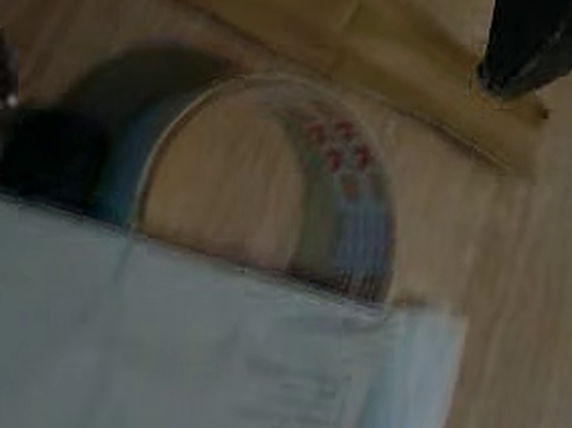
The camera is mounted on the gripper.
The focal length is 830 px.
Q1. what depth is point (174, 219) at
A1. 236 millimetres.

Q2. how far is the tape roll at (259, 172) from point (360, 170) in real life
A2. 31 millimetres.

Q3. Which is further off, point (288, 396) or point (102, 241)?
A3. Point (288, 396).

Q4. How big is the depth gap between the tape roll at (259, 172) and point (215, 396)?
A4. 48 millimetres.

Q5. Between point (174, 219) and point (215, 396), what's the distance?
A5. 55 millimetres.

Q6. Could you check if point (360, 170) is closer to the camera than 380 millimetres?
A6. Yes.

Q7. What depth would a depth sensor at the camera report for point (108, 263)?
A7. 179 millimetres.

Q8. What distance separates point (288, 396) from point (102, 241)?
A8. 73 millimetres.

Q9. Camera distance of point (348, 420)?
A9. 239 millimetres.

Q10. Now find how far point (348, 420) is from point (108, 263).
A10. 96 millimetres.

